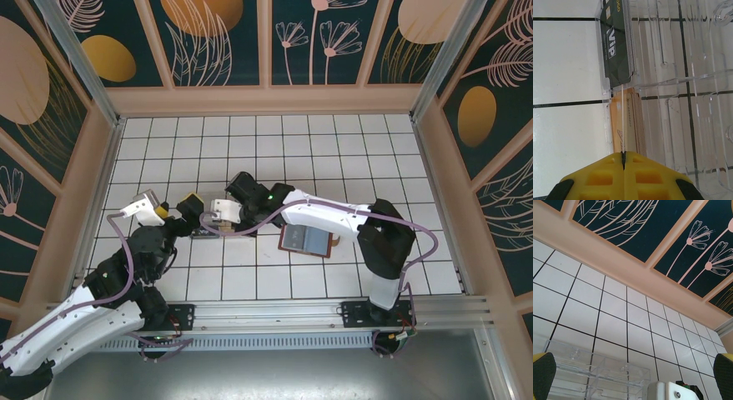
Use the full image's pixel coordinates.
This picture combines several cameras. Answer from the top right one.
**how far to the tan cards @ 633,121 from the fingertips
Roughly is fine.**
51 mm.

**How far would the fingers have to move in a straight line to touch the thin pale credit card @ 622,125? Roughly is fine.**
52 mm.

